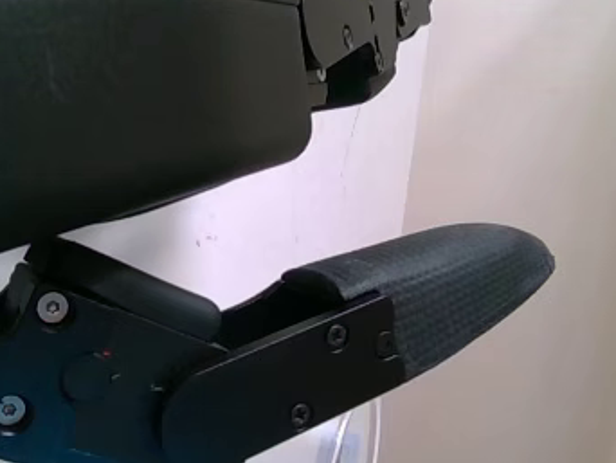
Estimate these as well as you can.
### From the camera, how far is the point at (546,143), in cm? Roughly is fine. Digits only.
60

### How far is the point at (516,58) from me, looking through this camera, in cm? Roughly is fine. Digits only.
61

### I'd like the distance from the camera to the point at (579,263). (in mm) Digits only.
596

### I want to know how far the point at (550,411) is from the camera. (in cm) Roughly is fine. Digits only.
59

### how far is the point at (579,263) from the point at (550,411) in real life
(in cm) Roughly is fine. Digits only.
12

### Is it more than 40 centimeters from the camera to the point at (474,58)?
yes

